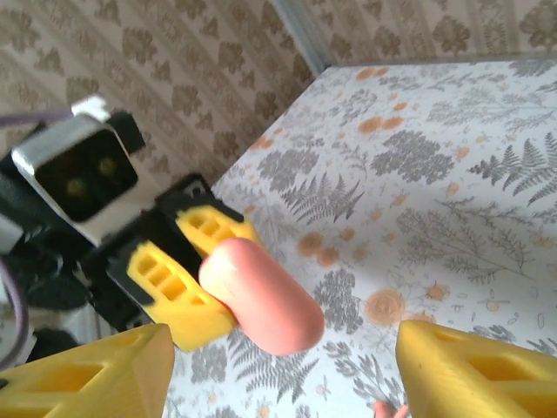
the salmon-pink earbud near (277, 313) forward offset from the fingertips along the gripper's pointing direction: 0.036 m
